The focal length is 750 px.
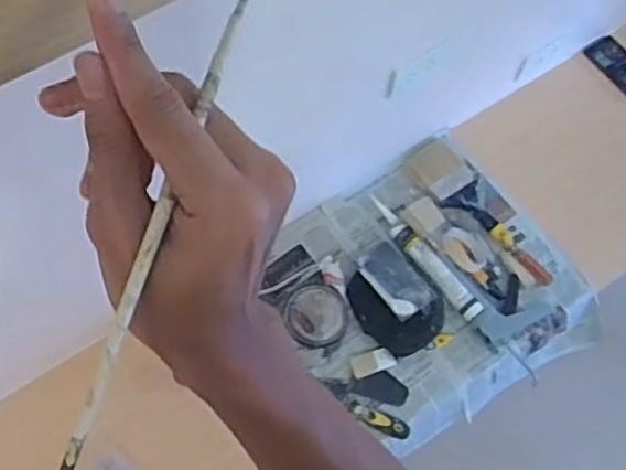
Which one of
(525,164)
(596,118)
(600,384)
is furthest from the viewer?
(600,384)

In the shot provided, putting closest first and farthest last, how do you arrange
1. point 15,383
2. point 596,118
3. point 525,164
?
point 15,383 < point 596,118 < point 525,164

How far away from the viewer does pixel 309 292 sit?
3.840 feet

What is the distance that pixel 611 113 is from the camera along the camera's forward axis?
1.577m

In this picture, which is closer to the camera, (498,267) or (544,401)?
(498,267)

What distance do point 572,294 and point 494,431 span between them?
750 mm

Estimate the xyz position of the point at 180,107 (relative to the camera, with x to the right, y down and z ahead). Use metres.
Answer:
(-0.045, -0.043, 0.252)

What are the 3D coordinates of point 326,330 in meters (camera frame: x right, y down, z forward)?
(0.021, 0.149, 1.173)

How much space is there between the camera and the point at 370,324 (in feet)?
4.201

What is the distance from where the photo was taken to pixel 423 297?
1268 mm

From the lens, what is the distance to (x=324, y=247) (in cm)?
133.7

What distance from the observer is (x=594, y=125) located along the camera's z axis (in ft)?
5.323

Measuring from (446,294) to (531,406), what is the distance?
2.810 ft

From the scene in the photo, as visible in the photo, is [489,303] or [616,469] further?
[616,469]

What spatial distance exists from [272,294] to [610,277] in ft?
3.172

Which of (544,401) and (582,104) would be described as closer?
(582,104)

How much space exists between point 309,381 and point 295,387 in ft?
0.050

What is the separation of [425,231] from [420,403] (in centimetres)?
29.5

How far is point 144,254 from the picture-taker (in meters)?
0.268

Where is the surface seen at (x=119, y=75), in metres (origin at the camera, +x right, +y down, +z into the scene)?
(-0.064, -0.053, 0.246)

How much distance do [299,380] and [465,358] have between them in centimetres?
98.5

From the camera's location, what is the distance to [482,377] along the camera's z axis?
128.0 centimetres

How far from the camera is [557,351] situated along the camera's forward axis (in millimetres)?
1338
